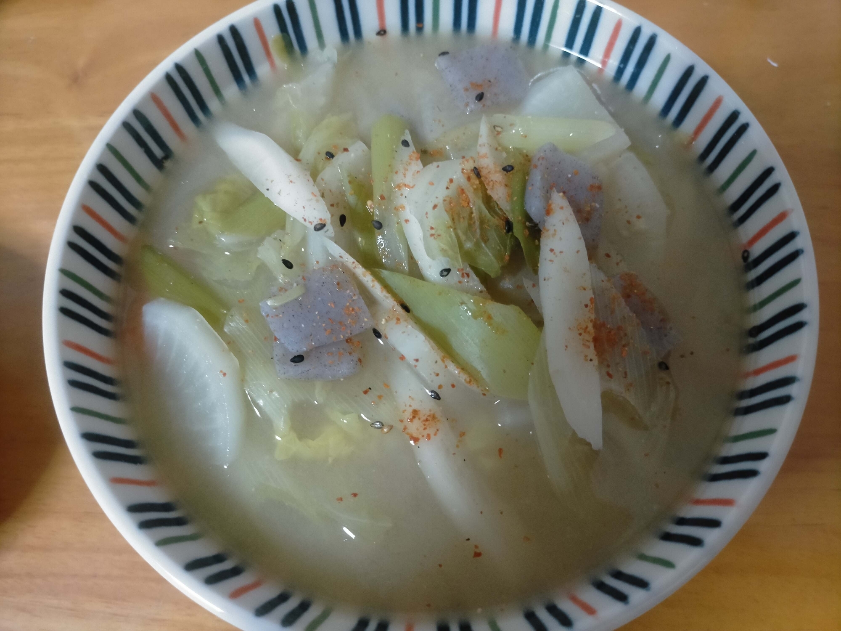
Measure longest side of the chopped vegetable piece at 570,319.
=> 5 centimetres
